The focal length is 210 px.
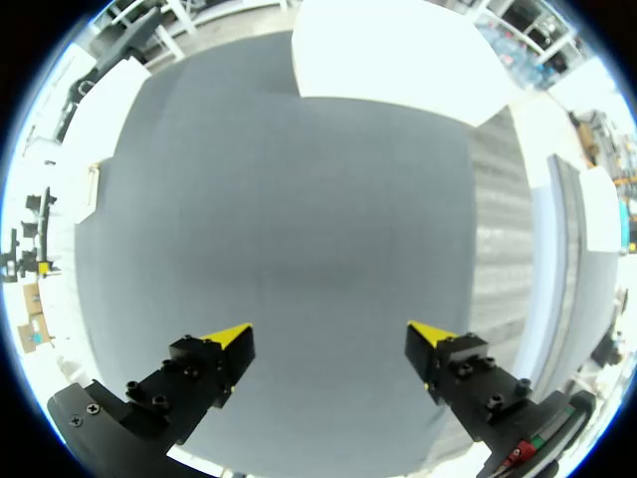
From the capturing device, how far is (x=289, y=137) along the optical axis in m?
0.323

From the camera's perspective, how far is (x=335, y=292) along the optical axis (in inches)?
12.71

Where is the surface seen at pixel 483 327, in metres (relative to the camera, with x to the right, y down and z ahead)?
(0.314, 0.160, 0.324)

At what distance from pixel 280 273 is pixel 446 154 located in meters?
0.364

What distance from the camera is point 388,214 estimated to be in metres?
0.323

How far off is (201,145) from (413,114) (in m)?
0.414

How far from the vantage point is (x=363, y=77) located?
26.7 centimetres

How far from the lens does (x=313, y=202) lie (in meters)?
0.323

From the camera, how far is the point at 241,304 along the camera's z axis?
0.322m

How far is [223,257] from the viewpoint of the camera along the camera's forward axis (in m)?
0.322

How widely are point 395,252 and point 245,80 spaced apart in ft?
1.527

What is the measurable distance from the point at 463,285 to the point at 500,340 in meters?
0.197

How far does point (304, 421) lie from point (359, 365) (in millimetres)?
183

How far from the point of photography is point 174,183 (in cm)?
32.2

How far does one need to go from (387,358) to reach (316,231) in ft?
0.820

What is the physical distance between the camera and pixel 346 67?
0.807 ft

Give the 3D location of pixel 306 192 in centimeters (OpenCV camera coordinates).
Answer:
(-3.5, -8.7, 32.3)

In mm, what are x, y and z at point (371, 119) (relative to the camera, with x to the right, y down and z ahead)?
(77, -229, 323)
